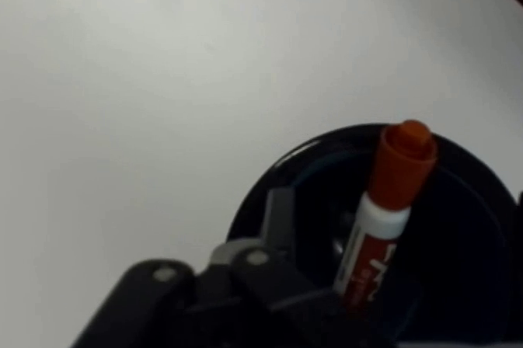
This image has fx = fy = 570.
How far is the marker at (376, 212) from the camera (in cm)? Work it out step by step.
Physical span ≈ 1.6 cm
Opposite edges: (358, 207), (406, 222)
Apparent span = √((406 - 358)² + (222 - 207)²) = 50 px
Distance from the camera = focal length · physical span / apparent span = 570 · 1.6 / 50 = 18.2 cm
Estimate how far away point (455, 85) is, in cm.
29.3
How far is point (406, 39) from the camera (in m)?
0.293
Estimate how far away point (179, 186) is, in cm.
26.5
